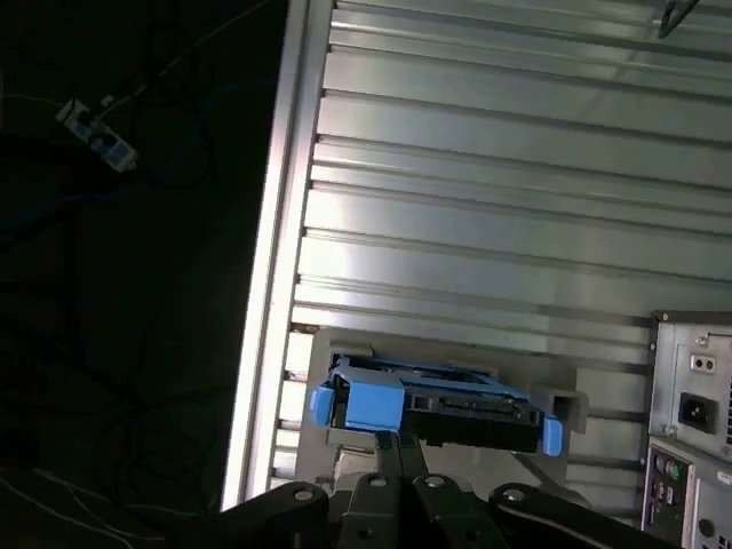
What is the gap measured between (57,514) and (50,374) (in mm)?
364

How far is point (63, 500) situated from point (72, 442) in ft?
0.501

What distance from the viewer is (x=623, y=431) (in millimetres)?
373

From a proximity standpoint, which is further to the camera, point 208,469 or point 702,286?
point 208,469

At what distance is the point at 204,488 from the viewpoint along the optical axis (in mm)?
1179

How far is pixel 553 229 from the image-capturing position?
0.381 meters

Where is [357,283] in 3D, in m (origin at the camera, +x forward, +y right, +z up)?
(0.378, -0.007, -0.002)

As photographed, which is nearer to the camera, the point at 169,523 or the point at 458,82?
the point at 458,82

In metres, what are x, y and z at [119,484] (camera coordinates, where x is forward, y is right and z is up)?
(1.175, -0.647, -0.536)

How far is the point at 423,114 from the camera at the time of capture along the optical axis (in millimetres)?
384

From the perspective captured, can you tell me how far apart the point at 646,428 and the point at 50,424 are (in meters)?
1.356

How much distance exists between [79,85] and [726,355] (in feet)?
4.868

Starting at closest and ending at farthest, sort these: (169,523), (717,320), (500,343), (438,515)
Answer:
(438,515)
(717,320)
(500,343)
(169,523)

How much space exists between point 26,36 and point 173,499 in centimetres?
130.4

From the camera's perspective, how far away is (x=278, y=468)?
0.369 metres

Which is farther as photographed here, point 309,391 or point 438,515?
point 309,391

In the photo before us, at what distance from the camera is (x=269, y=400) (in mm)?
369

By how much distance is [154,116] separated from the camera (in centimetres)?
122.0

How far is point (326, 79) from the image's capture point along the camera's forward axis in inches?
15.12

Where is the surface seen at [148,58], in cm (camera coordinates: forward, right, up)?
(122.5, -59.6, 60.6)

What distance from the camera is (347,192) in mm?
382

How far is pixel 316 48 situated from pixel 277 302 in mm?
219

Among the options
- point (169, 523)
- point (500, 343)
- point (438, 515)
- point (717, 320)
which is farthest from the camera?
point (169, 523)
